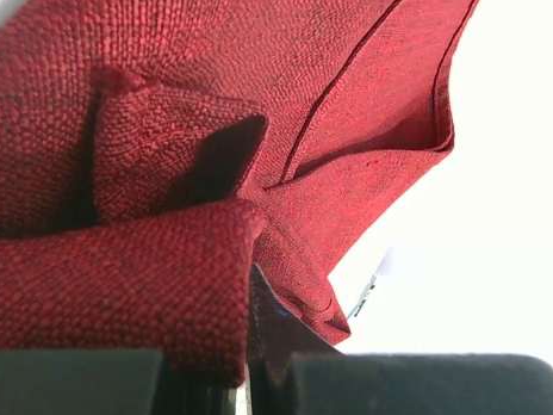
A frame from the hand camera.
Of the two, point (443, 183) and point (72, 13), the one nearest the camera is point (72, 13).
Weighing point (330, 116) against point (104, 44) for camera distance, the nearer is point (104, 44).
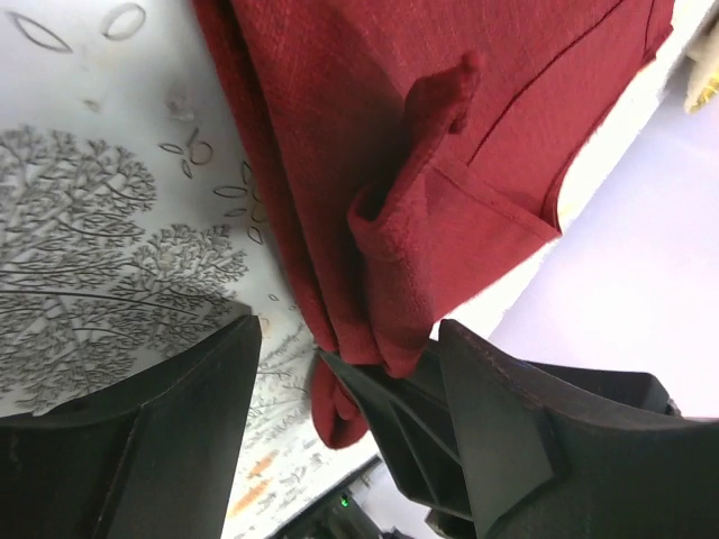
Of the two, point (235, 222) and point (63, 162), the one nearest the camera is point (63, 162).
Weighing point (74, 192) against point (590, 217) for camera distance, the nearer is point (74, 192).
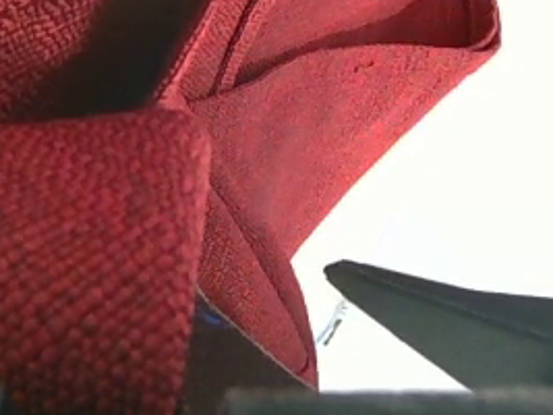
Of the two, point (224, 98) and point (469, 357), the one nearest the camera is point (224, 98).
Weighing point (286, 154) against point (493, 175) for camera distance, the nearer is point (286, 154).
